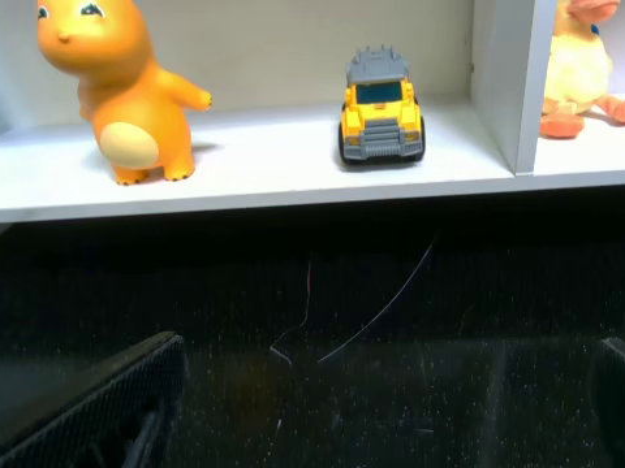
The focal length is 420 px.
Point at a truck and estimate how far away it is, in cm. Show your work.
Position in the image: (380, 125)
Edges: (342, 106), (417, 103)
Apparent span = √((417 − 342)² + (106 − 103)²) = 75 px
Real span ≈ 5.4 cm
Depth = focal length × real span ÷ apparent span = 420 × 5.4 ÷ 75 = 30.2 cm
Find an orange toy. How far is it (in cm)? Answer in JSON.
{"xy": [94, 38], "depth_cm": 25.0}
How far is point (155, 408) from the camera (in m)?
0.090
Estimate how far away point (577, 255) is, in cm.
36.6
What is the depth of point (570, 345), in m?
0.286
